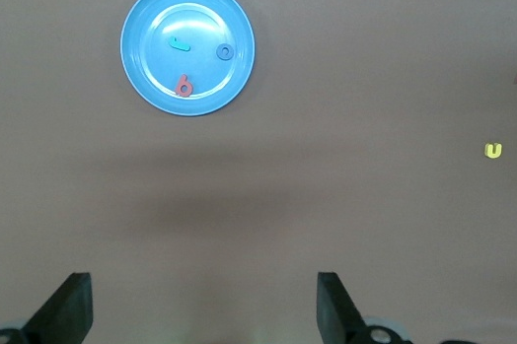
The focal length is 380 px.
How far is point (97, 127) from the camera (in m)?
0.60
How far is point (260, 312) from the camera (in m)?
0.68
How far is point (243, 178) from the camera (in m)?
0.63
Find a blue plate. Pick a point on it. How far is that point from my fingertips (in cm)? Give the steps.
Where the fingertips would meet: pixel (206, 280), depth: about 16.4 cm
Blue plate: pixel (188, 43), depth: about 57.9 cm
Forward = object depth - fingertip depth = 57.9 - 16.4 = 41.5 cm
Right of the fingertips: about -5.2 cm
Down from the fingertips: about -20.3 cm
Distance = sqrt(forward^2 + right^2 + down^2) = sqrt(41.5^2 + (-5.2)^2 + (-20.3)^2) = 46.5 cm
